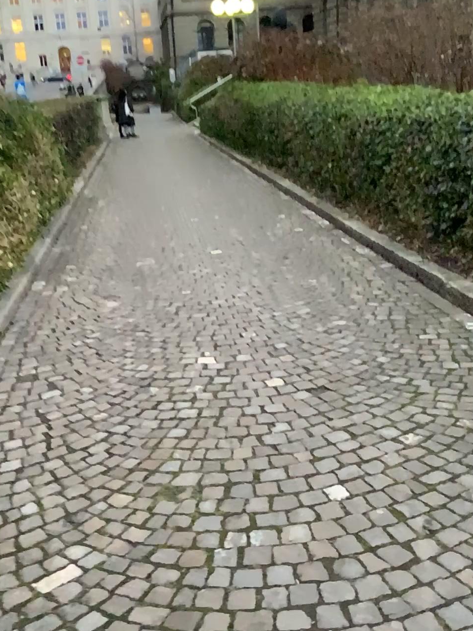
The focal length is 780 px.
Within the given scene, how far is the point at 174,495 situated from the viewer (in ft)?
9.75

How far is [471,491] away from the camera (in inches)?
111

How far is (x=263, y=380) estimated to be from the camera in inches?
159

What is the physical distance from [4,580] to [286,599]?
923mm

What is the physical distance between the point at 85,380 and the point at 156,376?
1.29ft

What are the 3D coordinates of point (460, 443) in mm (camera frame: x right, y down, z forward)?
(909, 520, 3182)

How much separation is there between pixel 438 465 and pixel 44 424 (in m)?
1.84

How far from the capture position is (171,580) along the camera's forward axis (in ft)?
7.97

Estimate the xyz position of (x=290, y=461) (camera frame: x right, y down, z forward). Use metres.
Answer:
(0.22, 0.59, 3.15)

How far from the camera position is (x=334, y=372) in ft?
13.3

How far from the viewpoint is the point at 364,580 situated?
2.35m

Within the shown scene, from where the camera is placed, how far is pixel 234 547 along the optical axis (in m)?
2.59

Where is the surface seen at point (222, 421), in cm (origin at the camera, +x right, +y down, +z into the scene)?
(-6, 49, 360)

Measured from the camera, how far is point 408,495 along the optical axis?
9.23 feet

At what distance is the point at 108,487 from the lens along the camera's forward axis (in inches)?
121
